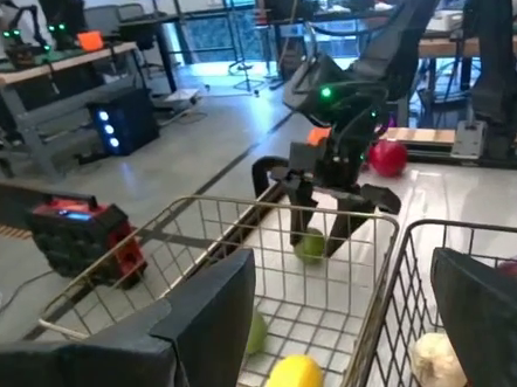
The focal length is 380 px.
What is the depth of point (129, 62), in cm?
356.5
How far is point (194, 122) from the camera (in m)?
3.78
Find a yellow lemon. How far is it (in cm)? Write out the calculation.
Pixel: (295, 380)
Opposite edges: (273, 369), (322, 384)
Apparent span = sqrt((322 - 273)^2 + (384 - 369)^2) = 51 px
Real span ≈ 4.7 cm
Depth = focal length * real span / apparent span = 380 * 4.7 / 51 = 35.0 cm
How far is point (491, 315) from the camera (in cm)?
7.7
